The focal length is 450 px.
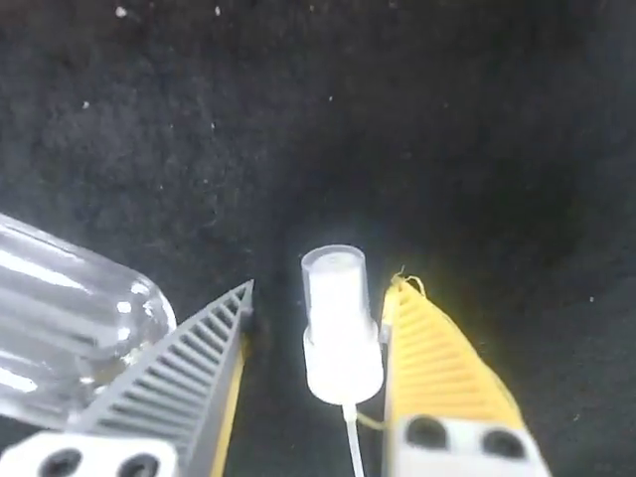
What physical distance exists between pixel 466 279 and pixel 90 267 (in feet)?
0.380

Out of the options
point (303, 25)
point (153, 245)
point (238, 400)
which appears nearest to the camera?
point (303, 25)

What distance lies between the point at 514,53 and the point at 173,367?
0.364 feet

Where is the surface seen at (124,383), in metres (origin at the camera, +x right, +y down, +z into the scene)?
(-0.036, 0.030, 0.090)

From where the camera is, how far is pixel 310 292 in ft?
0.366

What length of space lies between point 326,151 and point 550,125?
61 mm

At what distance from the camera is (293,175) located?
0.127 metres

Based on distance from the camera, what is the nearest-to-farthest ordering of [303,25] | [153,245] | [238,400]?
[303,25] < [153,245] < [238,400]

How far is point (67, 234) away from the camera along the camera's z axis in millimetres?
134

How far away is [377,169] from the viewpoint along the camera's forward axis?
0.416 ft

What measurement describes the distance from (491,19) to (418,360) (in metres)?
0.084

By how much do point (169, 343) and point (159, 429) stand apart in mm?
25

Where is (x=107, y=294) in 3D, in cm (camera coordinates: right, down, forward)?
(-6.2, 1.9, 14.1)

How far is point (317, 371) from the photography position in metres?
0.112

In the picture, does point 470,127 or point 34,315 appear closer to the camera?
point 470,127

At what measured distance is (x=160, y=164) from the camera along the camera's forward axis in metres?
0.125

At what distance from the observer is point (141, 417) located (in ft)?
0.274

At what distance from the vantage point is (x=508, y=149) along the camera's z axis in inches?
4.91

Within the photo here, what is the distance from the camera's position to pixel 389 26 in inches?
4.37

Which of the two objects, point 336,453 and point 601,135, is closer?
point 601,135

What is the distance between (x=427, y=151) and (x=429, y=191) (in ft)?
0.038

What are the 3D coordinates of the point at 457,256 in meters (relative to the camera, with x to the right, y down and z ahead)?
(0.046, 0.008, 0.139)

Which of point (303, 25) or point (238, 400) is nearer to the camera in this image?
point (303, 25)
